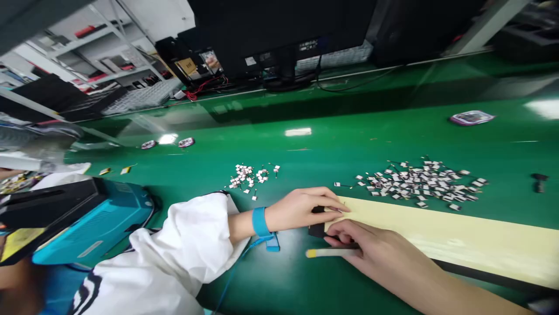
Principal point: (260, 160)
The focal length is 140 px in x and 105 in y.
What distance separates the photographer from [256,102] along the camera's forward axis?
24.30 inches

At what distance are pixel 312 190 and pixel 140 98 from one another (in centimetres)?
103.6

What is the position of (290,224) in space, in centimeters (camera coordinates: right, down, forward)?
(4.1, 11.7, 18.6)

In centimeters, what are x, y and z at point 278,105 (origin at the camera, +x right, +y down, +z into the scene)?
(8.7, -32.9, 61.9)

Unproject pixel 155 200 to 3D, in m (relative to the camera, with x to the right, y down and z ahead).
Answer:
(-0.243, 0.124, 0.313)

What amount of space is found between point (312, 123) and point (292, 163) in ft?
1.531

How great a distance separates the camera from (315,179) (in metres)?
0.257

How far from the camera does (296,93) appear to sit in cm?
52.7

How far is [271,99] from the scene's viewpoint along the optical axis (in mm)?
584

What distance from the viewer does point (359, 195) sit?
0.221 meters

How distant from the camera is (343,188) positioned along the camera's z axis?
0.771ft

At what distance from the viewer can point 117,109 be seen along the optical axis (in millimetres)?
739

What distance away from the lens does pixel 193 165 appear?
0.484m

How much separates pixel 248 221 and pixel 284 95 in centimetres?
59.8

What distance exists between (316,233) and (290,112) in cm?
62.6

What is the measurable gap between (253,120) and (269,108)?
121 mm

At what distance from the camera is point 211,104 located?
0.688 meters
